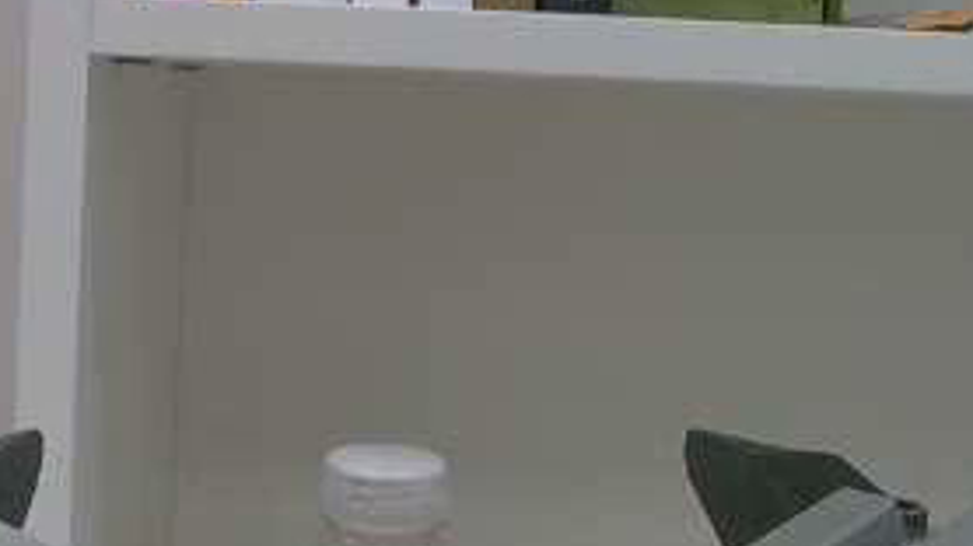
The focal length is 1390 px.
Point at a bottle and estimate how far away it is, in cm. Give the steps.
Position in the image: (379, 488)
Opposite edges: (323, 511), (446, 511)
Size in pixels = 446 − 323 = 123 px
Real size ≈ 3.8 cm
Distance = focal length × real size / size in pixels = 1390 × 3.8 / 123 = 42.9 cm
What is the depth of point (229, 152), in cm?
64.2
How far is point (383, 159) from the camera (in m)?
0.639
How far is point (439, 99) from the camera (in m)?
0.636
